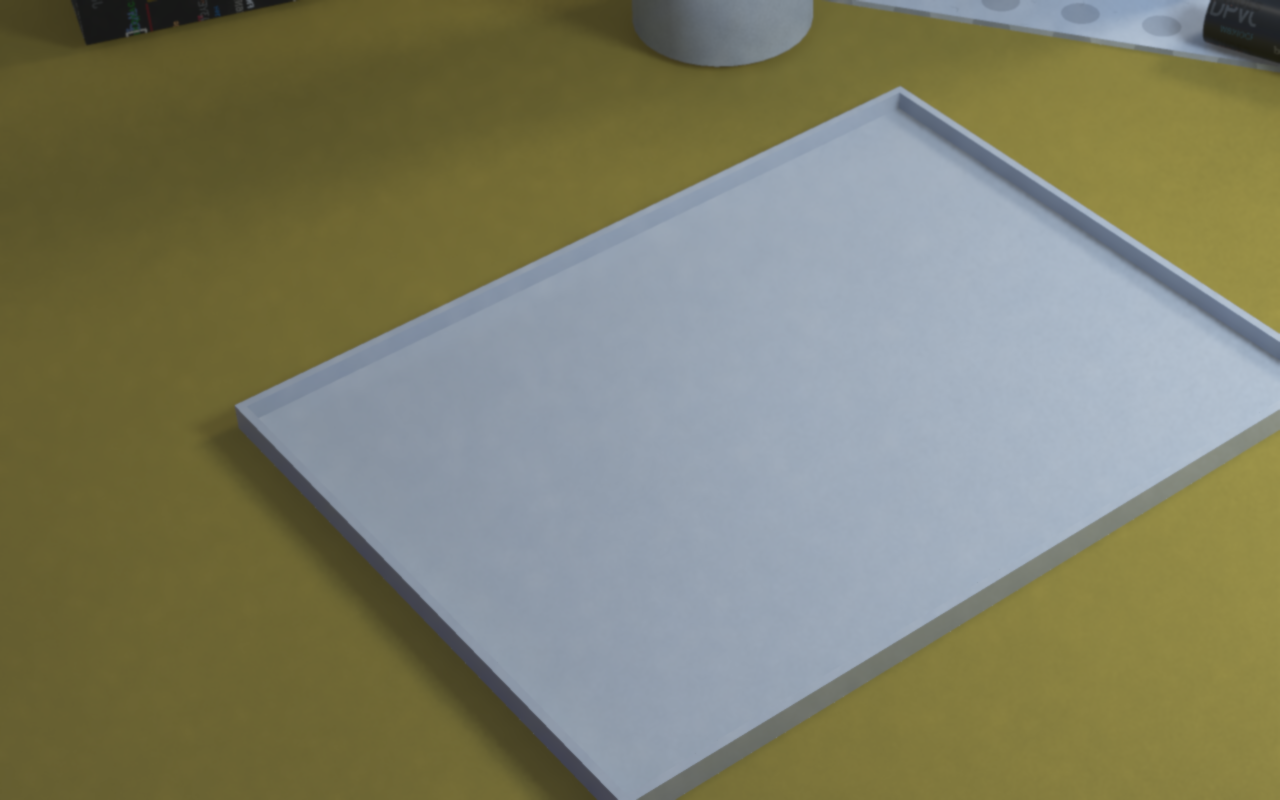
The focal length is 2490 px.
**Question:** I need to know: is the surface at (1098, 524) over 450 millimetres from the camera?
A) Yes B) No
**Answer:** A) Yes

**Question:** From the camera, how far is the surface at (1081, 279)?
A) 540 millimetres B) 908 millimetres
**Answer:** B) 908 millimetres

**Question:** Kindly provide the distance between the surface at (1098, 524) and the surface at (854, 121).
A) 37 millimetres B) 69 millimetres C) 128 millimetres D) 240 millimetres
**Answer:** D) 240 millimetres

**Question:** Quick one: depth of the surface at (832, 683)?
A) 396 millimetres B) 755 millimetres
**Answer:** B) 755 millimetres

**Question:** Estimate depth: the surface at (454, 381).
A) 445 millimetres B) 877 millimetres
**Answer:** B) 877 millimetres

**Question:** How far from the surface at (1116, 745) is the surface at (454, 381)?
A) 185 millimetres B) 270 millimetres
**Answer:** B) 270 millimetres

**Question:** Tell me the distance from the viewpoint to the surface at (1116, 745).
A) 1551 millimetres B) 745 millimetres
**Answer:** B) 745 millimetres

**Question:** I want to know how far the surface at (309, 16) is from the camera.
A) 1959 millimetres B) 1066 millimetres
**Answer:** B) 1066 millimetres

